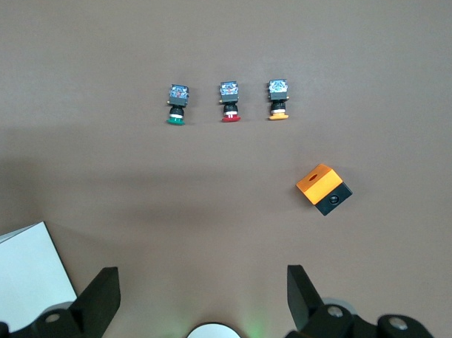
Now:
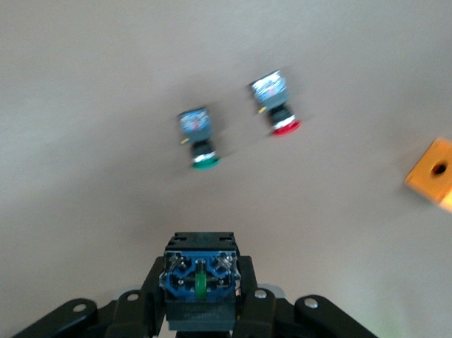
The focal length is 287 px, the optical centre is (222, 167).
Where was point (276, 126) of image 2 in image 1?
[225, 114]
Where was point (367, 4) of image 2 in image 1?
[298, 67]
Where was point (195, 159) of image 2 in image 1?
[171, 116]
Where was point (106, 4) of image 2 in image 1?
[156, 9]
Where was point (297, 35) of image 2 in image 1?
[256, 69]
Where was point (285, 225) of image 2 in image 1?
[210, 187]
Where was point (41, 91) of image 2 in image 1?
[95, 40]
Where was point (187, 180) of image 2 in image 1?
[159, 130]
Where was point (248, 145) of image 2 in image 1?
[205, 123]
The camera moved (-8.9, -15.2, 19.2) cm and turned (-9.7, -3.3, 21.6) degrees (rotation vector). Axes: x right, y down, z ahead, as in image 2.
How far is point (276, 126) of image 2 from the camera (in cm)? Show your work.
In image 1: (225, 114)
Lens distortion: small
With the camera's turn undone = (225, 114) rotated by (9.7, 3.3, -21.6) degrees = (212, 62)
Shift in x = 212 - 276 = -64 px
Pixels from centre = 212 - 222 = -10 px
Depth = (focal length * move right - pixels from centre * move ahead) / shift = (287 * (-8.9) - (-10) * 19.2) / (-64) = (-2554.3 - (-192)) / (-64) = -2362.3 / (-64) = 36.9 cm
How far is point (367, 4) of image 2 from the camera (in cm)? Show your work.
In image 1: (298, 67)
Lens distortion: small
With the camera's turn undone = (298, 67) rotated by (9.7, 3.3, -21.6) degrees = (267, -20)
Shift in x = 267 - 367 = -100 px
Pixels from centre = 267 - 222 = 45 px
Depth = (focal length * move right - pixels from centre * move ahead) / shift = (287 * (-8.9) - 45 * 19.2) / (-100) = (-2554.3 - 864) / (-100) = -3418.3 / (-100) = 34.2 cm
